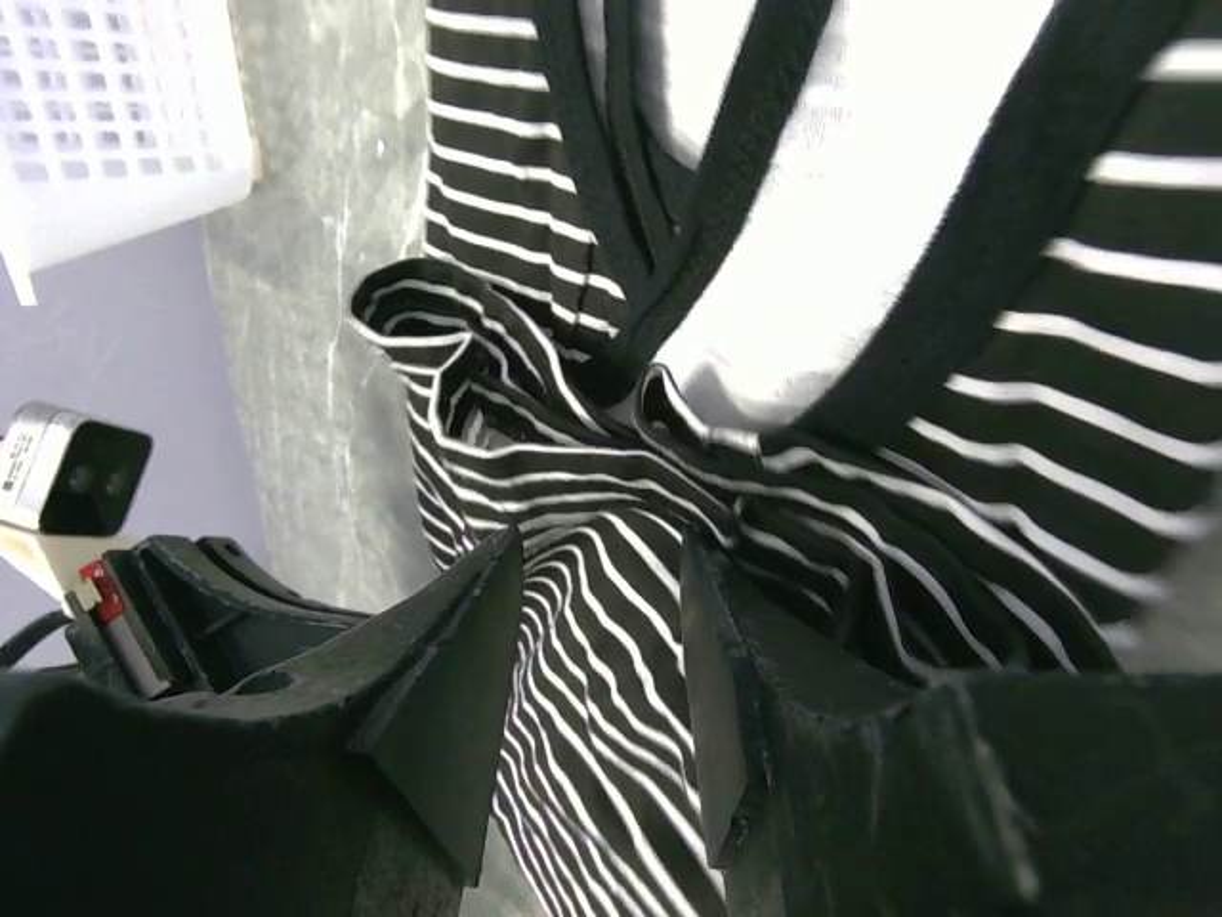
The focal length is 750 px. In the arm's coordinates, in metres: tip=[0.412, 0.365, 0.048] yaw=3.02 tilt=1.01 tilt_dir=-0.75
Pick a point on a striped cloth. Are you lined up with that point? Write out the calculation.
Striped cloth: pixel (1007, 526)
Going straight down, the gripper lands at: (672, 522)
Gap right in the picture ≈ 0.065 m
Gap up in the picture ≈ 0.021 m
Picture right, in the arm's axes = (cos(yaw), sin(yaw)) = (cos(3.02), sin(3.02)) = (-0.993, 0.121)
Picture up, in the arm's axes = (-sin(yaw), cos(yaw)) = (-0.121, -0.993)
Move = gap right × picture right + gap up × picture up = 0.065 × (-0.993, 0.121) + 0.021 × (-0.121, -0.993) = (-0.067, -0.013) m
New position = tip + move = (0.412, 0.365) + (-0.067, -0.013) = (0.345, 0.352) m
Length of the move = √((-0.067)² + (-0.013)²) = 0.068 m
Lined up (within 0.02 m)? 0.068 ≥ 0.02, so no
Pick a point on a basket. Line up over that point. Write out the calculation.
Basket: pixel (125, 134)
Going straight down, the gripper lands at: (672, 522)
Gap right in the picture ≈ -0.276 m
Gap up in the picture ≈ 0.086 m
Picture right, in the arm's axes = (cos(yaw), sin(yaw)) = (cos(3.02), sin(3.02)) = (-0.993, 0.121)
Picture up, in the arm's axes = (-sin(yaw), cos(yaw)) = (-0.121, -0.993)
Move = gap right × picture right + gap up × picture up = -0.276 × (-0.993, 0.121) + 0.086 × (-0.121, -0.993) = (0.264, -0.119) m
New position = tip + move = (0.412, 0.365) + (0.264, -0.119) = (0.676, 0.246) m
Length of the move = √(0.264² + (-0.119)²) = 0.290 m
Lined up already (within 0.02 m)? 0.290 ≥ 0.02, so no
